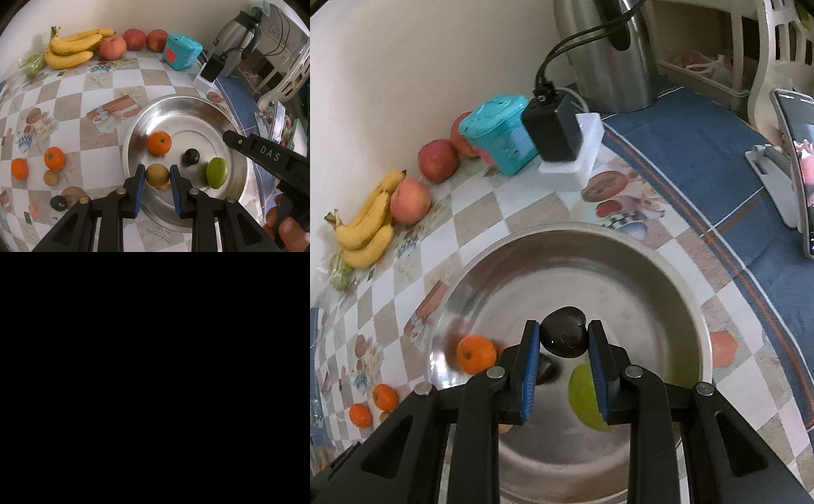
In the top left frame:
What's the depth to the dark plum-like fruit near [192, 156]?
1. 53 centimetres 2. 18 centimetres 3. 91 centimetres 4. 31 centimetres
2
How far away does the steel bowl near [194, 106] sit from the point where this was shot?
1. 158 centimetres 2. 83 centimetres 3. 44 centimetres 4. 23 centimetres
4
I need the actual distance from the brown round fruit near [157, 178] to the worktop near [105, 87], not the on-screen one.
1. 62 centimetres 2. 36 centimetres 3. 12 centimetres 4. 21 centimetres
4
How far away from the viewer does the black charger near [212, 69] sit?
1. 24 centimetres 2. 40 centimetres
1
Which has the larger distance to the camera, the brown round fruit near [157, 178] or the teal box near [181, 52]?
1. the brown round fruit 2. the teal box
2
